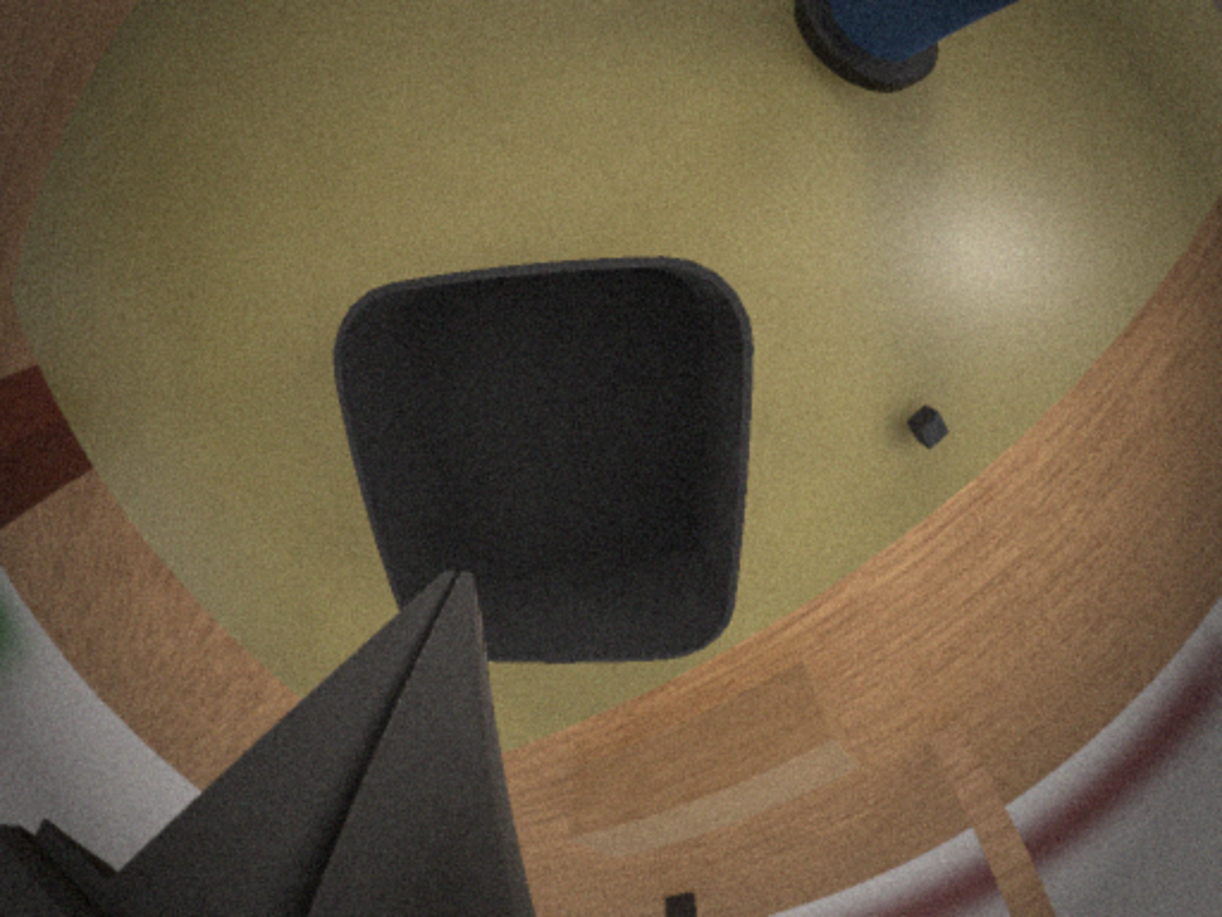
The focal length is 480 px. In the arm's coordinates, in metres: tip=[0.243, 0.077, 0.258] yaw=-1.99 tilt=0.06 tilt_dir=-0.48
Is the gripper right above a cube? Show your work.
Cube: pixel (927, 426)
Going straight down, the gripper lands at: (552, 395)
Error right in the picture ≈ 0.226 m
Error up in the picture ≈ -0.006 m
Picture right, in the arm's axes = (cos(yaw), sin(yaw)) = (cos(-1.99), sin(-1.99)) = (-0.407, -0.913)
Picture up, in the arm's axes = (-sin(yaw), cos(yaw)) = (0.913, -0.407)
Move = error right · picture right + error up · picture up = 0.226 · (-0.407, -0.913) + (-0.006) · (0.913, -0.407) = (-0.097, -0.204) m
Goal = tip + move = (0.243, 0.077) + (-0.097, -0.204) = (0.146, -0.127) m
Distance to move = √((-0.097)² + (-0.204)²) = 0.226 m
Lined up (within 0.02 m)? 0.226 ≥ 0.02, so no
